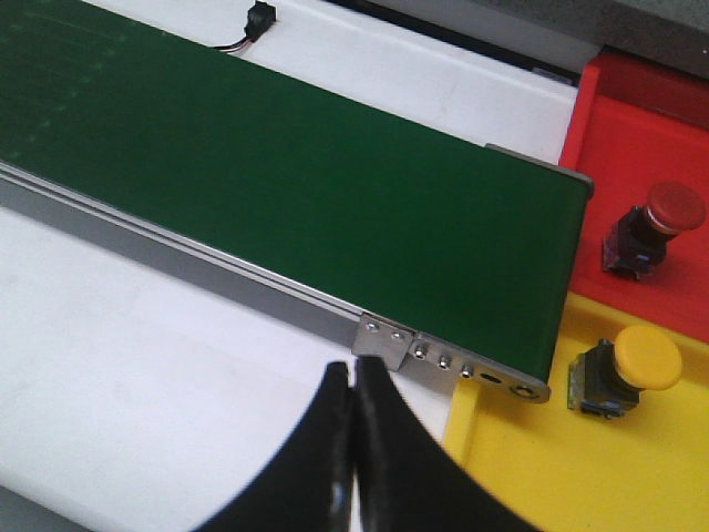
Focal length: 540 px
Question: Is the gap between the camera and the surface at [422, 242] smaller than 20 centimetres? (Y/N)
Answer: N

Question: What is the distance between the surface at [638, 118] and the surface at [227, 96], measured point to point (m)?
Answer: 0.369 metres

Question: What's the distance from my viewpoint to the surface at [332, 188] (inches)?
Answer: 14.0 inches

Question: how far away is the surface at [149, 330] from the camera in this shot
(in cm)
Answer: 37.1 centimetres

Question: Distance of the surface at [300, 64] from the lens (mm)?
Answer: 503 millimetres

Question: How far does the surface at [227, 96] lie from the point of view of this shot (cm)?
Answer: 38.6 centimetres

